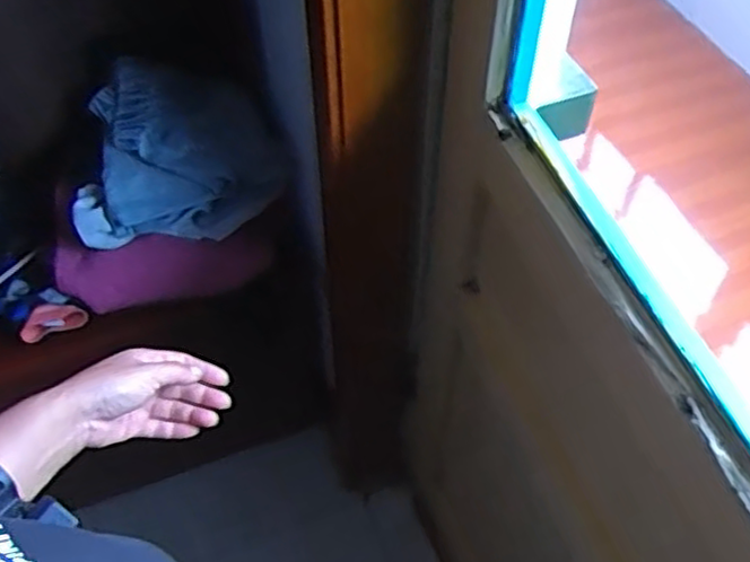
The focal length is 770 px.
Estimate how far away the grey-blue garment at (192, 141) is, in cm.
110.6
